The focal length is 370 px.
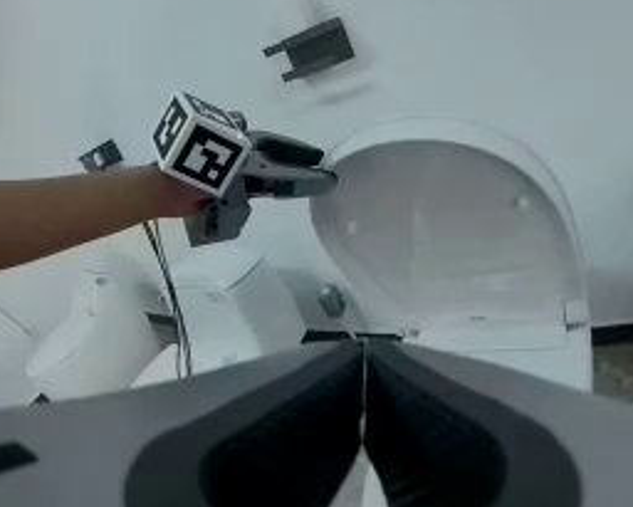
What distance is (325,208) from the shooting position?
0.522 meters

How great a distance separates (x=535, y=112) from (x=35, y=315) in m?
2.773

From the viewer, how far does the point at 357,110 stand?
0.836m

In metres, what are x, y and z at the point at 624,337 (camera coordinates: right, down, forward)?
(0.888, 0.297, 0.915)

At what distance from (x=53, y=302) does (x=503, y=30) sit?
105.54 inches

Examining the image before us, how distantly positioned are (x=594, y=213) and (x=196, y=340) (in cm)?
120.8

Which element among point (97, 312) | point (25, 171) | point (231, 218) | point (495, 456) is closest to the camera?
point (495, 456)

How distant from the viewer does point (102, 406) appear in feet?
0.254

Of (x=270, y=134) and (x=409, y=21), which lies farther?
(x=409, y=21)

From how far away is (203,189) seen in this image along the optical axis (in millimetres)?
362

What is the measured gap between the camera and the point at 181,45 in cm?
94.0

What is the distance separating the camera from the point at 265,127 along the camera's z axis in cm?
99.4

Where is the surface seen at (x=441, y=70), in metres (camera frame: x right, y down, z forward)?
(0.259, -0.376, 0.684)

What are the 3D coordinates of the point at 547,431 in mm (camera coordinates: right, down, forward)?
(43, 37, 65)

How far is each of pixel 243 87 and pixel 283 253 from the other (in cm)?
57.9

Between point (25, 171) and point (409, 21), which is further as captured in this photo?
point (25, 171)

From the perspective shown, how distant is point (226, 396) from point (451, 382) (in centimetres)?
5.2

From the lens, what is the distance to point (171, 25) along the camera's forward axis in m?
0.911

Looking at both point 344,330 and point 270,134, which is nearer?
point 270,134

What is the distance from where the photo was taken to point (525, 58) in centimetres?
59.0

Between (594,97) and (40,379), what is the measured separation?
2264mm

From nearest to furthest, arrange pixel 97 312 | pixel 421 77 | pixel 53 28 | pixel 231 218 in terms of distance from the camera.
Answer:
1. pixel 231 218
2. pixel 421 77
3. pixel 53 28
4. pixel 97 312

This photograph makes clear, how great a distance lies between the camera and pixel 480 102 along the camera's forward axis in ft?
2.268
